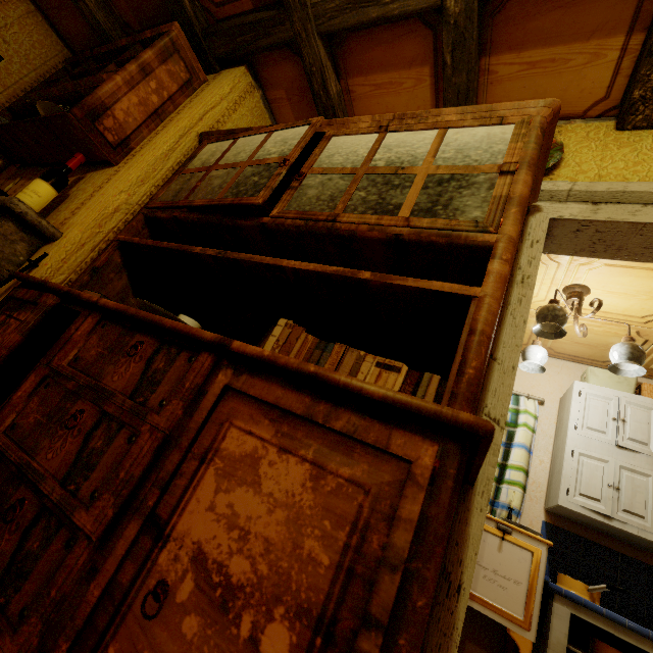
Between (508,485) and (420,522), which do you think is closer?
(420,522)

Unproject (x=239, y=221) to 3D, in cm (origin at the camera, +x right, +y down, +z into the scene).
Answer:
(-38, -45, 142)

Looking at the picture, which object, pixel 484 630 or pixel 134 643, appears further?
pixel 484 630

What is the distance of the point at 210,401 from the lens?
2.50 feet

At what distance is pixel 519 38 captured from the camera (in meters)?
1.60

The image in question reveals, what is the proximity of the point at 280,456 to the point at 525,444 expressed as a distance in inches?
133

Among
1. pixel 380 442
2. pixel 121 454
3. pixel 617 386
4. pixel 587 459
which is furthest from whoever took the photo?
pixel 617 386

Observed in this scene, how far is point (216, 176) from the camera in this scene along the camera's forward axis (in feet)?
5.35

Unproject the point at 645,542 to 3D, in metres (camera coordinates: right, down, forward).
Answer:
(2.38, 1.61, 2.43)

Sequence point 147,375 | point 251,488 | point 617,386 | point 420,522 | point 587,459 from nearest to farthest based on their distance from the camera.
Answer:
point 420,522
point 251,488
point 147,375
point 587,459
point 617,386

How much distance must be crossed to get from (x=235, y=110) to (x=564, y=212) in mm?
2082

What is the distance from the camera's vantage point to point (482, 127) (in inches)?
49.1

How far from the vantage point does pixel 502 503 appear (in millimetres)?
3012

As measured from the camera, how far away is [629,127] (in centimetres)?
161

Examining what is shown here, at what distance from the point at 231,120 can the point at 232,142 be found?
0.57 m

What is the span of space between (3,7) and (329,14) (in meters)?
2.63

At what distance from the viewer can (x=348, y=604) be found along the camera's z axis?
50 cm

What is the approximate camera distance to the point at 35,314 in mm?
1047

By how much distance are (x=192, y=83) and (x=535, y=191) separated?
223 centimetres

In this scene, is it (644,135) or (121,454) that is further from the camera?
(644,135)

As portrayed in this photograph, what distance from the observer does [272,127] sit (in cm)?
169

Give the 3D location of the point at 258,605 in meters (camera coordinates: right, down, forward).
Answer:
(-0.11, 0.46, 0.54)

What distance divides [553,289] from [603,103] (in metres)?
1.52
